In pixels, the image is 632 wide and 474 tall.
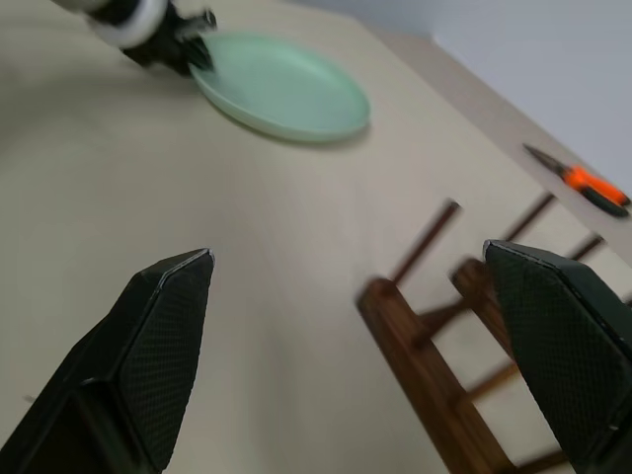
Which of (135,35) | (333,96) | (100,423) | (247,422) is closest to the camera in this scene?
(100,423)

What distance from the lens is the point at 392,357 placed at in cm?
23.5

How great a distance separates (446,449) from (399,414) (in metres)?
0.029

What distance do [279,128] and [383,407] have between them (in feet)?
0.798

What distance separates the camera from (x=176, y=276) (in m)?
0.077

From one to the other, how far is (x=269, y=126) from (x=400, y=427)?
0.847ft

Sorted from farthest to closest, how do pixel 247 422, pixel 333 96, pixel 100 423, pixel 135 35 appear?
pixel 333 96, pixel 135 35, pixel 247 422, pixel 100 423

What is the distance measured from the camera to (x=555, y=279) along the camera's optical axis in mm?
73

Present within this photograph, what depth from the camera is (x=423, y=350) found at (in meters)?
0.227

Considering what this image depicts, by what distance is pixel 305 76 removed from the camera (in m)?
0.476

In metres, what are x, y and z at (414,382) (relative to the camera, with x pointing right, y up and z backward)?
(0.059, -0.084, -0.222)

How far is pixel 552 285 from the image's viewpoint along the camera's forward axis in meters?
0.073

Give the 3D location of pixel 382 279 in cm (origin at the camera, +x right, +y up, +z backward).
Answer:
(4.6, -2.8, -25.0)

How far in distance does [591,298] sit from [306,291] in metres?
0.198

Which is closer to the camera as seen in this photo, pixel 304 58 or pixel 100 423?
pixel 100 423

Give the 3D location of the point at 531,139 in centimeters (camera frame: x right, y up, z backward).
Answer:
(35.3, 15.5, -61.8)

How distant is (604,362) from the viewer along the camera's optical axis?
61mm

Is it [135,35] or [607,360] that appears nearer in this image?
[607,360]

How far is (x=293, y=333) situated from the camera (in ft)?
0.760

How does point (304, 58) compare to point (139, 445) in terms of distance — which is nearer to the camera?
point (139, 445)

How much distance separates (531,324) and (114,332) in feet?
0.264

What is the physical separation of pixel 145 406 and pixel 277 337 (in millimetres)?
164

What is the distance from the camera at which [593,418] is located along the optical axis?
0.063 m
